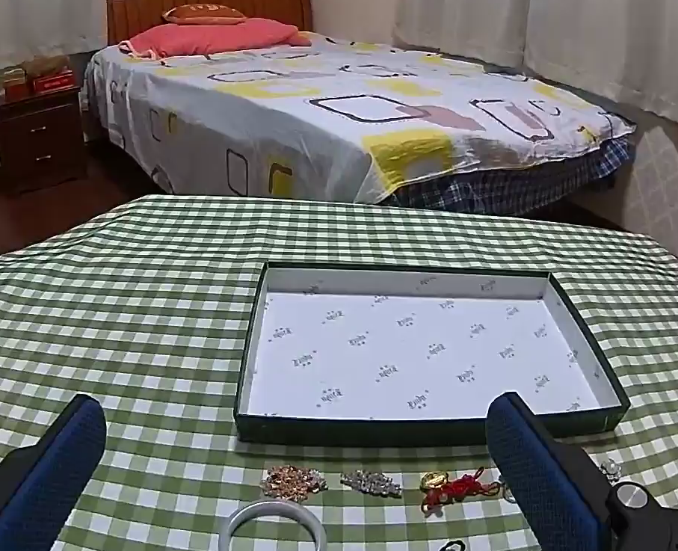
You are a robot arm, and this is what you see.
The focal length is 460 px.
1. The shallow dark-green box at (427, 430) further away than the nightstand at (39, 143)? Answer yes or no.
No
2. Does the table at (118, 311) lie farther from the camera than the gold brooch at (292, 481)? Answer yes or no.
Yes
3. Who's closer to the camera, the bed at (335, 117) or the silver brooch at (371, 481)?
The silver brooch
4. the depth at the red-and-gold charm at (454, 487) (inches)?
11.6 inches
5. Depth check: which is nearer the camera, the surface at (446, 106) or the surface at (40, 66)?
The surface at (446, 106)
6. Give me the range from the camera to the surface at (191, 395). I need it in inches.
14.3 inches
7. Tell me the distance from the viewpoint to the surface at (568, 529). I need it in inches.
2.7 inches
